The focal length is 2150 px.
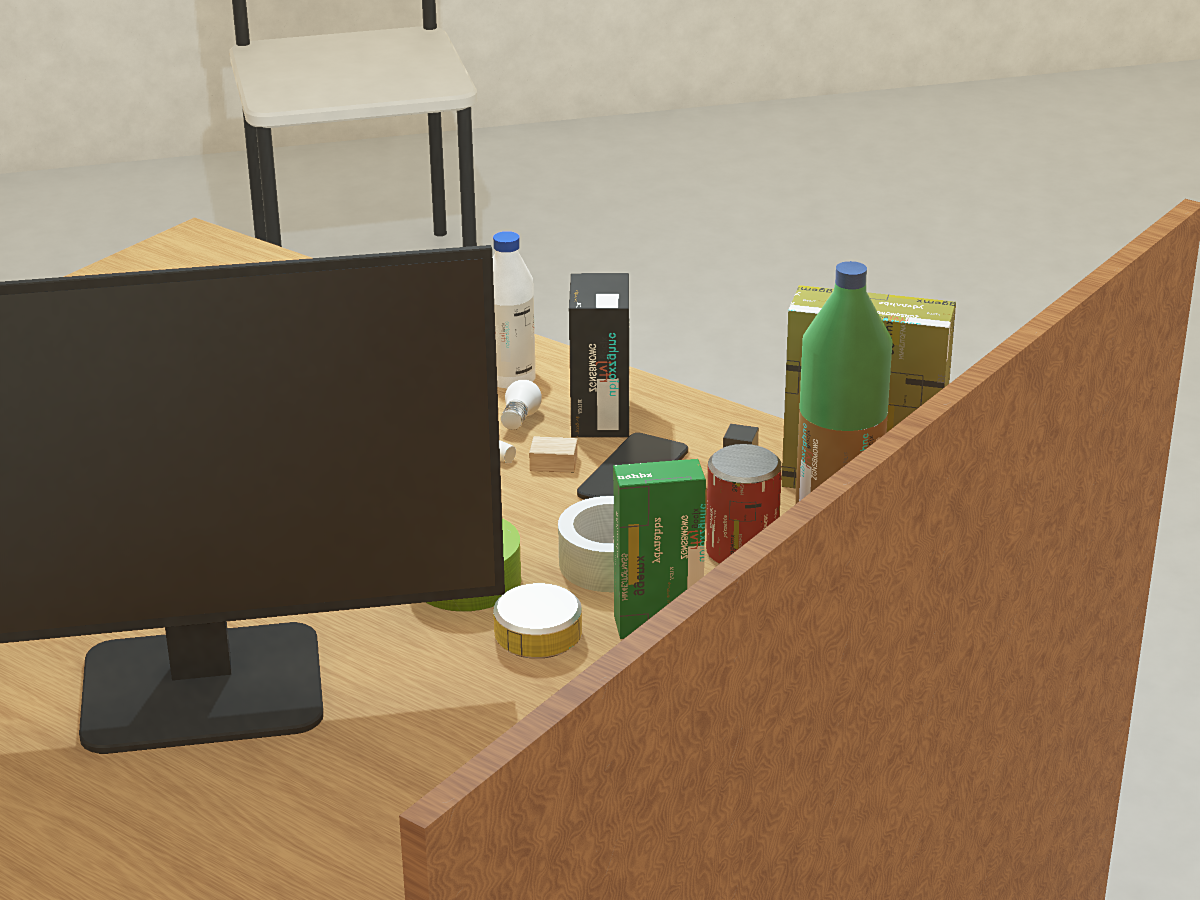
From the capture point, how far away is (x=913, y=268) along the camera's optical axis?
4451 millimetres

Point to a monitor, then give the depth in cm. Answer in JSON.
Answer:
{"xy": [241, 474], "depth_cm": 190.0}

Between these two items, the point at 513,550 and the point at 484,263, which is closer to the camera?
the point at 484,263

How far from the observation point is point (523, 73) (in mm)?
5107

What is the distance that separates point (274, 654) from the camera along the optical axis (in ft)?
6.703

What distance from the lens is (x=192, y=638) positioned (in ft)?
6.525

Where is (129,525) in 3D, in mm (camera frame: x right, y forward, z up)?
(-418, 1907, -67)

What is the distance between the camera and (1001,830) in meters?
2.101

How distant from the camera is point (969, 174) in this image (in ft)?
16.004

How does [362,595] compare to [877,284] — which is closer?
[362,595]

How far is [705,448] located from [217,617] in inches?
25.60

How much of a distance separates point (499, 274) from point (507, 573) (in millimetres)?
464

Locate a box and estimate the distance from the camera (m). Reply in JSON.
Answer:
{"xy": [599, 355], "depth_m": 2.364}

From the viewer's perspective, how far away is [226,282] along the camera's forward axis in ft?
5.927

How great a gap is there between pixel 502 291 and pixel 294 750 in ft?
2.333

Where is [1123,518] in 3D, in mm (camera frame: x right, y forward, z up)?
(516, 2117, -68)

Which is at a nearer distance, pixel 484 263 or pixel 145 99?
pixel 484 263

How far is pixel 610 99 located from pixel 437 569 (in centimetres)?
335.4

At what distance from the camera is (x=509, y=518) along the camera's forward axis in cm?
227.0
